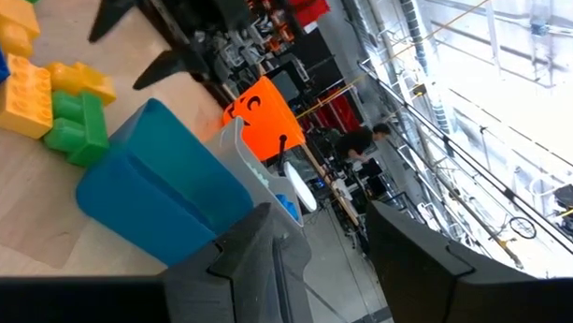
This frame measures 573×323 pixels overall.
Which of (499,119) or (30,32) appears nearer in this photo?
(30,32)

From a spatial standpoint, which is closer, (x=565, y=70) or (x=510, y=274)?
(x=510, y=274)

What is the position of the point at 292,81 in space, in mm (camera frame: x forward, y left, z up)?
(2286, -43, 599)

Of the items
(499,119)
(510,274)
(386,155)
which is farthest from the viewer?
(386,155)

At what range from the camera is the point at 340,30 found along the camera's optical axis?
387.4cm

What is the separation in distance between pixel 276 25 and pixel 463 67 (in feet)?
9.278

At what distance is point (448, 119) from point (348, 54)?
1596 mm

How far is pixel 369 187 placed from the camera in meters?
3.960

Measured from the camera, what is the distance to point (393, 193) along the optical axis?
424.6 cm

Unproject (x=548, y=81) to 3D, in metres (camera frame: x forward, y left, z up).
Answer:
(2.762, -2.429, 0.737)

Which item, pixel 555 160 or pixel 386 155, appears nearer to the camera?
pixel 555 160

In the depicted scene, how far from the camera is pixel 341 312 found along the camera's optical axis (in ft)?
10.350

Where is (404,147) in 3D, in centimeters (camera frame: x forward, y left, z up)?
(419.9, -164.3, 19.5)

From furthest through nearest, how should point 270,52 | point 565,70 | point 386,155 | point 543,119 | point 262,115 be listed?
point 386,155
point 543,119
point 565,70
point 270,52
point 262,115

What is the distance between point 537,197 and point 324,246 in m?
2.484

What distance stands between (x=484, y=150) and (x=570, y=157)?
0.963 m

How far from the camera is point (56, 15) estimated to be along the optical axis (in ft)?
1.141

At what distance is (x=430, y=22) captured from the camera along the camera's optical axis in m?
3.742

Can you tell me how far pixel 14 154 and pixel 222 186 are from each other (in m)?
0.203

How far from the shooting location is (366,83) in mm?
4012

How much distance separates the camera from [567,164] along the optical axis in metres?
2.950

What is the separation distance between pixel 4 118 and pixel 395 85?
166.89 inches

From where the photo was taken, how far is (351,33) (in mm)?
3870
